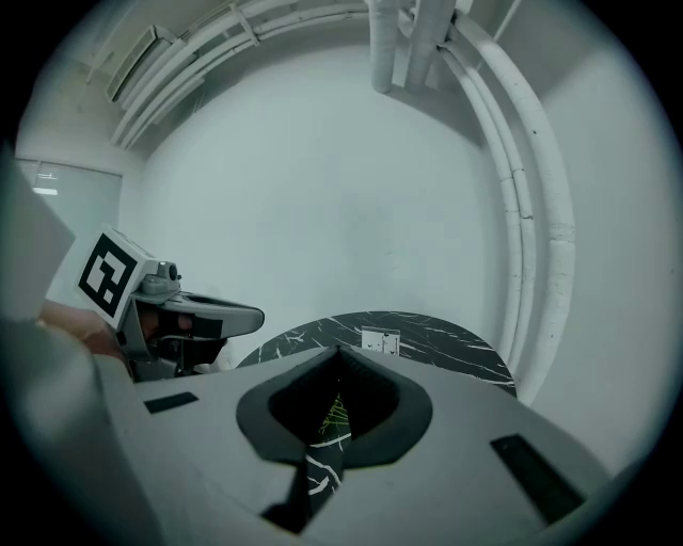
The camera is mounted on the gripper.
Relative to the camera, the spot at [340, 234] sits at a depth of 77.4 cm.
Relative to the camera, the spot at [351, 155] sits at a depth of 71.4 cm.
Relative to the camera, the spot at [253, 164] sits at a depth of 80.1 cm.
Relative to the camera, the spot at [201, 283] sits at a depth of 98.0 cm.
